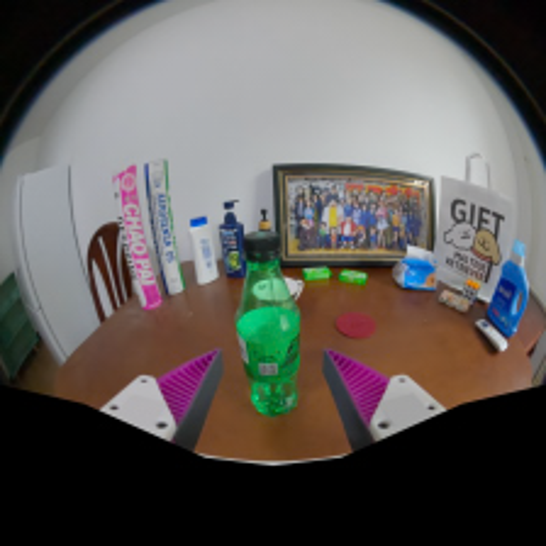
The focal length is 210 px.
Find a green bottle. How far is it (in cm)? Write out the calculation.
Position in the image: (266, 318)
Edge pixels: (237, 324), (298, 324)
Size in pixels = 298 - 237 = 61 px
Physical size: about 5.5 cm
Depth = focal length * physical size / size in pixels = 210 * 5.5 / 61 = 18.9 cm
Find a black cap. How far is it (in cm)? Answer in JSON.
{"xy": [259, 244], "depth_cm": 16.5}
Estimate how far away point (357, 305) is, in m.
0.497
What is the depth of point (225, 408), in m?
0.265
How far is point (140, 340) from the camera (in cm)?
40.0
